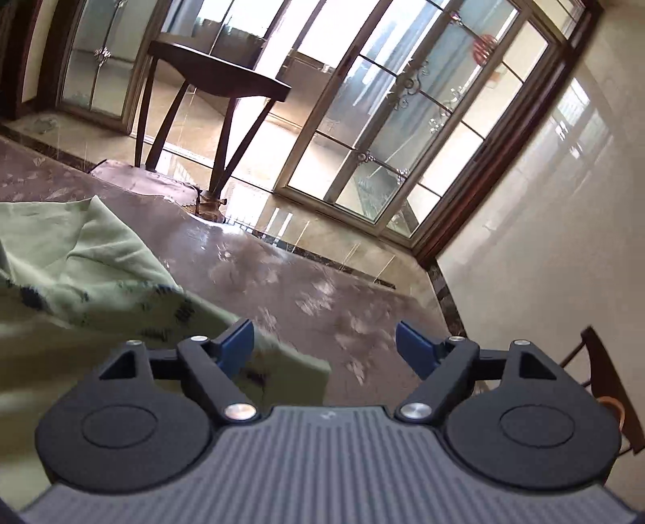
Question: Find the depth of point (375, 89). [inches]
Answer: 68.0 inches, roughly.

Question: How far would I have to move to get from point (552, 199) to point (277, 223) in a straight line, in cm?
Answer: I get 174.9 centimeters.

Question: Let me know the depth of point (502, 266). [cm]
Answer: Maybe 169.3 centimeters.

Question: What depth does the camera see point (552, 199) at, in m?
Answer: Close to 1.446 meters.

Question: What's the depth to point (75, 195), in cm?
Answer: Point (75, 195) sits about 23.8 centimeters away.

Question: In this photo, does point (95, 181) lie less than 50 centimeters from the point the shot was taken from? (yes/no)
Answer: yes

